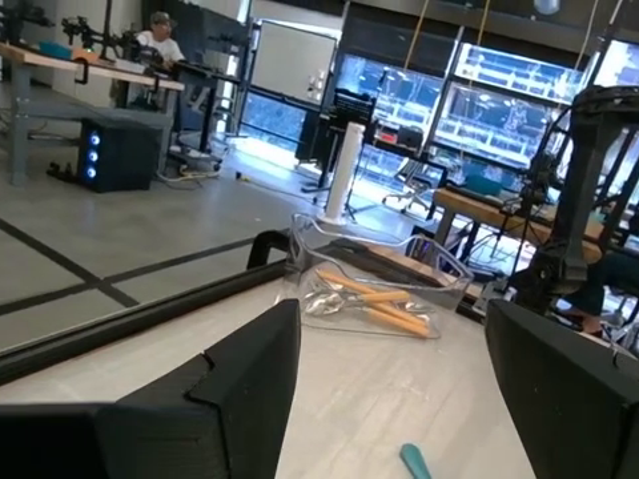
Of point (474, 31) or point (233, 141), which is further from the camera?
point (233, 141)

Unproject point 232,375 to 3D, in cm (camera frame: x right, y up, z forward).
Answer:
(-1.3, -2.1, 6.8)

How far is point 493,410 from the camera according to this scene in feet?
1.601

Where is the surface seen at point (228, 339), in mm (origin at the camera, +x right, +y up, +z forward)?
(-17, -19, 83)

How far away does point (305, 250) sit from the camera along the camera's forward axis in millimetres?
631

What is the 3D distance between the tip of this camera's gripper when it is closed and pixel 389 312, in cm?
54.1

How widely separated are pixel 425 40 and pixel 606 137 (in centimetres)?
417.0

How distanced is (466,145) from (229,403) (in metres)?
4.501

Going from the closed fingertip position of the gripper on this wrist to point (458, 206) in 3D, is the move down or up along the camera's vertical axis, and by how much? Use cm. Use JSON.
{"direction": "up", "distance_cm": 17.0}

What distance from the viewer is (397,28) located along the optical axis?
4380 mm

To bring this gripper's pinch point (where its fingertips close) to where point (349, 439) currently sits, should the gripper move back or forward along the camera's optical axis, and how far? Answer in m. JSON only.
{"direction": "forward", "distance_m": 0.289}

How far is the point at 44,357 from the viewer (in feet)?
1.302

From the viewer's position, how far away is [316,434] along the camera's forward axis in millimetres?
395

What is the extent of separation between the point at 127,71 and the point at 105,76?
7.54 inches

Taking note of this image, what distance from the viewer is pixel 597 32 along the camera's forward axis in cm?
358.5

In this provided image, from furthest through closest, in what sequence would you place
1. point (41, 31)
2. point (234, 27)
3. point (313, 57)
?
point (313, 57), point (234, 27), point (41, 31)

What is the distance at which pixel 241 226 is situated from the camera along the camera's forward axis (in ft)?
10.528

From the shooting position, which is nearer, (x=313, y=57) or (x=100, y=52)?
(x=100, y=52)

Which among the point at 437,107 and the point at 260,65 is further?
the point at 260,65

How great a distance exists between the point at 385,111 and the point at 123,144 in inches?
102.00

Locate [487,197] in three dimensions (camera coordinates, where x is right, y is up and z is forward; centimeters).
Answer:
(81.4, 20.2, 202.2)

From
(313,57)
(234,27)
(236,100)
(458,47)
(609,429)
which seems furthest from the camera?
(236,100)

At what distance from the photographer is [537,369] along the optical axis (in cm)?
7.8

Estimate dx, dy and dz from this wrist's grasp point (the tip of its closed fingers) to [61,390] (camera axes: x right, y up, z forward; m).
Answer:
(-0.235, -0.107, 0.269)

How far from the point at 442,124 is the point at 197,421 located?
4.576m

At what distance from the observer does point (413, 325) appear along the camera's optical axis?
0.622 metres

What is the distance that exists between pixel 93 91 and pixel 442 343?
3.858 m
